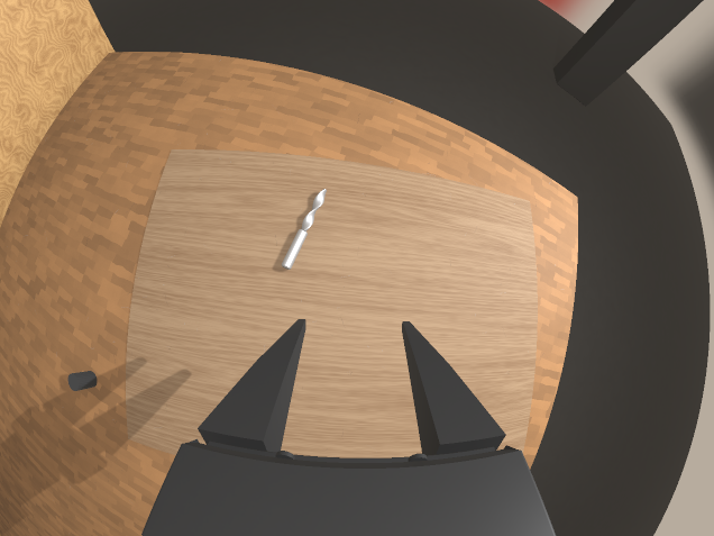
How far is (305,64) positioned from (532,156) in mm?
1246

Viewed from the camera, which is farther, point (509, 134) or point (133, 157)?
point (509, 134)

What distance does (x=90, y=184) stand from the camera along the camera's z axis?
23.8cm

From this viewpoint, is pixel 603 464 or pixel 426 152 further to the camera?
pixel 603 464

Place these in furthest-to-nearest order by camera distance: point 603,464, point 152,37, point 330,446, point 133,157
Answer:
1. point 152,37
2. point 603,464
3. point 133,157
4. point 330,446

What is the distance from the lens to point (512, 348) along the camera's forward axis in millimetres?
273

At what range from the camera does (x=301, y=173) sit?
276mm

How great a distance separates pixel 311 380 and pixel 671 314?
281.9 centimetres

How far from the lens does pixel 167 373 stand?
0.218 meters

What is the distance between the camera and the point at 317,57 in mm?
1161

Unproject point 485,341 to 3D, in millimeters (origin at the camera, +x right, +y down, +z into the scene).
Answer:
(133, 76, 270)

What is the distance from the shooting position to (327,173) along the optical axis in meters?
0.281

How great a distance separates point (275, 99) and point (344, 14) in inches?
66.45

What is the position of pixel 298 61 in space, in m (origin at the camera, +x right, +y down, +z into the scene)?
(-0.291, -1.018, 1.141)

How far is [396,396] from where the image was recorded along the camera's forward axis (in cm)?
24.7

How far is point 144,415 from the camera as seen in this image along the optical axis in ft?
0.668

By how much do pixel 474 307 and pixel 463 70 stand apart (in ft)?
5.370
